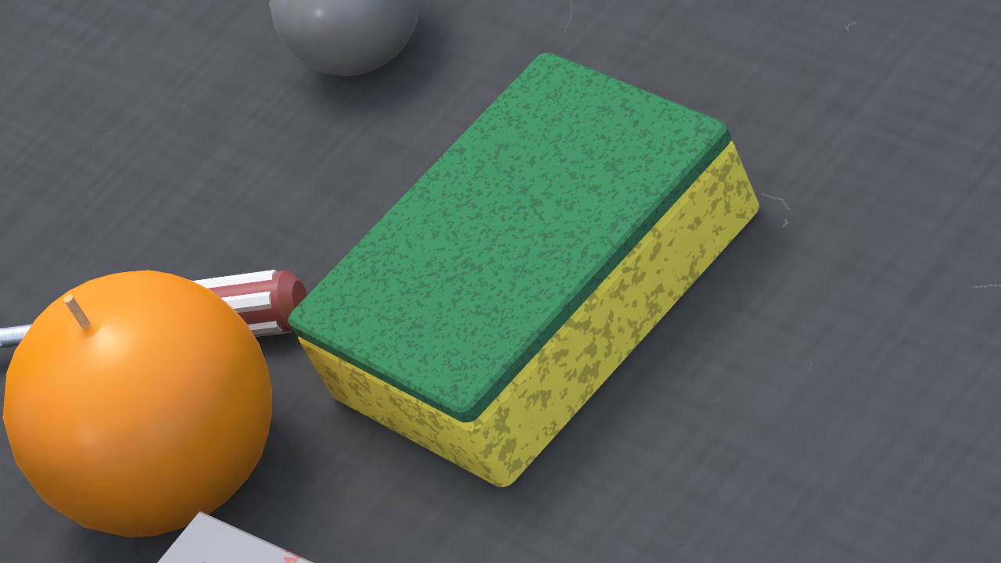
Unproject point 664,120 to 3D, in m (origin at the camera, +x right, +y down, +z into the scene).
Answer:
(0.042, -0.041, 0.784)

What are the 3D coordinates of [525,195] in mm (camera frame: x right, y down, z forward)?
(6, -22, 783)

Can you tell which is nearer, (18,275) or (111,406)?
(111,406)

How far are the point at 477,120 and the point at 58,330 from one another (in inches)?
4.91

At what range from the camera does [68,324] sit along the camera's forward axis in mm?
765

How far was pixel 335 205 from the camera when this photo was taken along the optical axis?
33.70 inches

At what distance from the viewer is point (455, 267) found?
2.542 feet

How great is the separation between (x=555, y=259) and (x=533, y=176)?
3.1 cm

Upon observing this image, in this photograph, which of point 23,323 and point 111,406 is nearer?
point 111,406

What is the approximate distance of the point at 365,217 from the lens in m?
0.848

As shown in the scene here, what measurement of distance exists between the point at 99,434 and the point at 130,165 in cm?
16.3

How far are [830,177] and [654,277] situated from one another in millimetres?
58

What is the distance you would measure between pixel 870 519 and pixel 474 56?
21.9 centimetres

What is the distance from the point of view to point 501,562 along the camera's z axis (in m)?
0.749

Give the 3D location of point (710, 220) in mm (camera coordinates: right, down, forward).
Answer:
(53, -16, 783)

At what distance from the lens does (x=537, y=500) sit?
29.87 inches

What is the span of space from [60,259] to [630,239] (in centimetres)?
19.7

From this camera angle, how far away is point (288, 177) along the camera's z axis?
871mm

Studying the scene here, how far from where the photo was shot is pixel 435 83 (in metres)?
0.876

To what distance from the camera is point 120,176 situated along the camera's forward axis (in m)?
0.896
